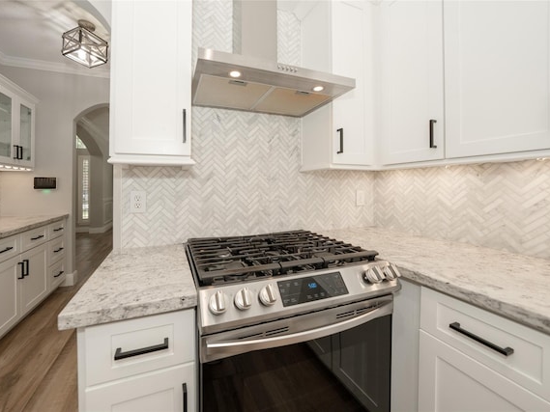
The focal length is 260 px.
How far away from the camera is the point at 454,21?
4.13ft

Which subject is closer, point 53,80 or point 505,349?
point 505,349

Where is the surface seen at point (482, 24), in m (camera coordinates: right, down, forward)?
(0.89, -0.78, 1.15)

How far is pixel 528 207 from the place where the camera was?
126cm

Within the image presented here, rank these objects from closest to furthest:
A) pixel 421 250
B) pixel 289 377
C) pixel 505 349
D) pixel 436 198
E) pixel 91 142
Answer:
pixel 505 349, pixel 289 377, pixel 421 250, pixel 436 198, pixel 91 142

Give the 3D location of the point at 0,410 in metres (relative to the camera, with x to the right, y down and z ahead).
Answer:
(-1.59, 1.19, 1.46)

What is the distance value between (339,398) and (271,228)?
0.99 metres

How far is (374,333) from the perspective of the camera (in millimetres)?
1165

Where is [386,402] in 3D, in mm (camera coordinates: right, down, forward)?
(485, 864, 1158)

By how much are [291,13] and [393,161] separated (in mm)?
1273

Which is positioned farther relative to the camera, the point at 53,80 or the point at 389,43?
the point at 53,80

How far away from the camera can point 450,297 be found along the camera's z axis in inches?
36.9

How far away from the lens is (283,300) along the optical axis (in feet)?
2.90

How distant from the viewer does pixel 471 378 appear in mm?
873

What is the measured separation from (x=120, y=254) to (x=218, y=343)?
827 millimetres

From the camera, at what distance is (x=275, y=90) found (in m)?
1.38

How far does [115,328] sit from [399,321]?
3.51ft

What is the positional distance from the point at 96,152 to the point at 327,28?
305 inches

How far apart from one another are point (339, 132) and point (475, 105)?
0.64 meters

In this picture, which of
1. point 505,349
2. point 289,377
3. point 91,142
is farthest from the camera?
point 91,142

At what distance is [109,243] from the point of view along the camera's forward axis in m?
5.94

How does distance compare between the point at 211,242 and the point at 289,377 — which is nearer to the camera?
the point at 289,377

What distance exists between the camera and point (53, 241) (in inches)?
116
